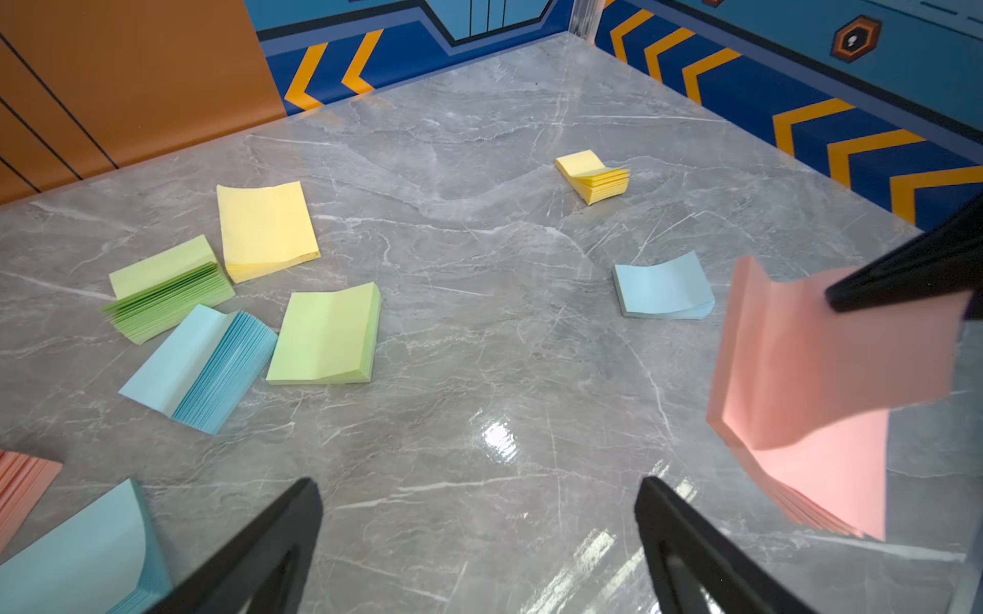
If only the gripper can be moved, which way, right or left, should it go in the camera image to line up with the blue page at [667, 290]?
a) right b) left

a

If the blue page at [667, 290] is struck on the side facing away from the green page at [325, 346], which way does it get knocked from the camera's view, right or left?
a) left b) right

a

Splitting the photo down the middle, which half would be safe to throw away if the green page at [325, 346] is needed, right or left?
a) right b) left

a

